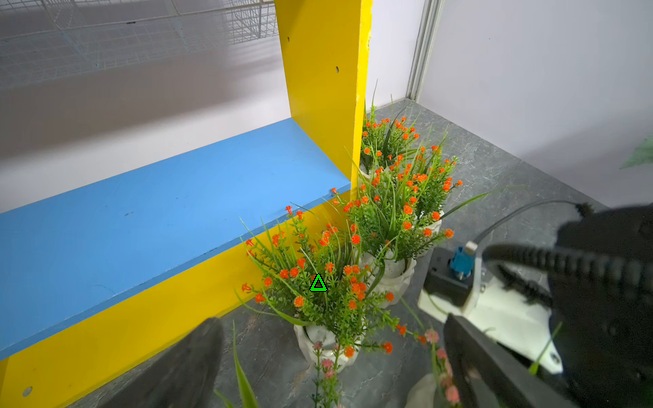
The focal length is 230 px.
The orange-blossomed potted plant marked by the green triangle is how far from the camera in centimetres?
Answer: about 22.1 cm
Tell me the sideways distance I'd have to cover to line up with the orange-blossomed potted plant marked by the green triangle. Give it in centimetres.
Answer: 1.0 cm left
